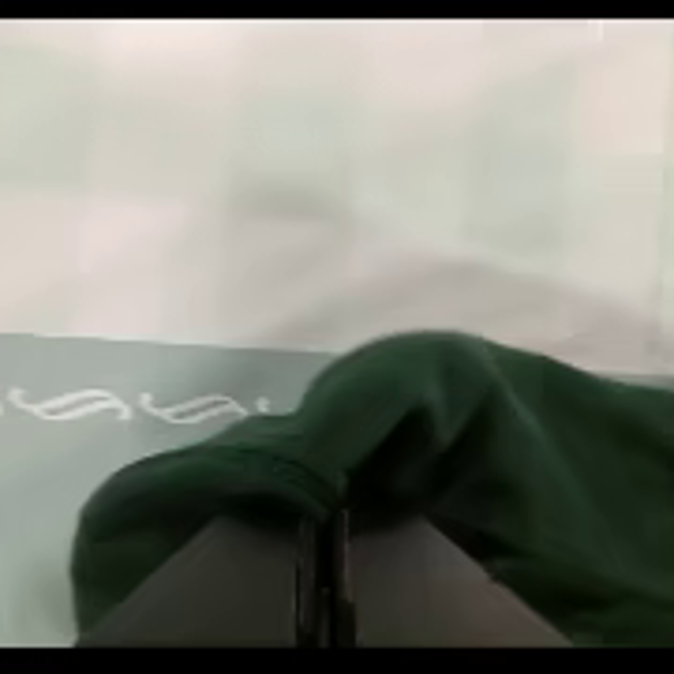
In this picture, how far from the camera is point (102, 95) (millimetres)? Point (102, 95) sits about 250 millimeters away.
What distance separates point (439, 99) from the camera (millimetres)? I'd estimate 290 millimeters.
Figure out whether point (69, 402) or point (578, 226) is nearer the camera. Should be point (69, 402).
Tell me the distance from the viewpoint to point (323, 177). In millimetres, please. I'd estimate 275 millimeters.
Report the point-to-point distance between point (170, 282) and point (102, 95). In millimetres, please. Around 55 millimeters, point to point.
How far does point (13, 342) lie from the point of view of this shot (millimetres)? That's 242 millimeters.
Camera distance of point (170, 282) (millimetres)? 258 millimeters.
